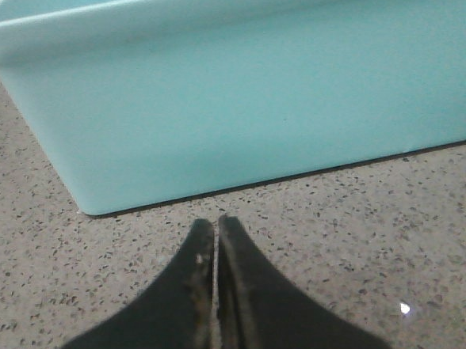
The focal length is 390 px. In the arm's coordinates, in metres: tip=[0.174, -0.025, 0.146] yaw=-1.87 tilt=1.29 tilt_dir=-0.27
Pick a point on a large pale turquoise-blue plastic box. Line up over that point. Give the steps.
Large pale turquoise-blue plastic box: at (220, 99)
Spot straight below the gripper: (220, 336)
Offset right in the image: about 0.006 m
Offset up in the image: about 0.070 m
Image right, in the arm's axes = (cos(yaw), sin(yaw)) = (cos(-1.87), sin(-1.87)) = (-0.295, -0.956)
Image up, in the arm's axes = (-sin(yaw), cos(yaw)) = (0.956, -0.295)
Move = offset right * image right + offset up * image up = 0.006 * (-0.295, -0.956) + 0.070 * (0.956, -0.295) = (0.065, -0.026) m
New position = tip + move = (0.174, -0.025) + (0.065, -0.026) = (0.239, -0.051) m
Distance to move = sqrt(0.065^2 + (-0.026)^2) = 0.070 m
Lined up before the move (within 0.02 m)? 0.070 >= 0.02, so no
